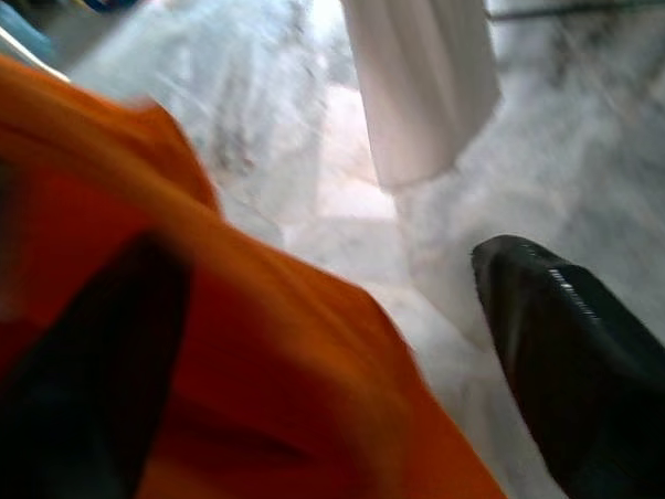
Comparing the surface at (x=103, y=161) and the surface at (x=244, y=151), the more distant object is the surface at (x=244, y=151).
The depth of the surface at (x=441, y=286) is 30.1 in.
From the viewpoint of this photo, the surface at (x=641, y=73) is 32.8 in away.
From the camera, the surface at (x=306, y=27) is more distant than the surface at (x=577, y=343) by 45.8 in.
The depth of the surface at (x=28, y=146) is 2.7 in.
The surface at (x=641, y=73) and the surface at (x=441, y=286) are 22.2 in apart.
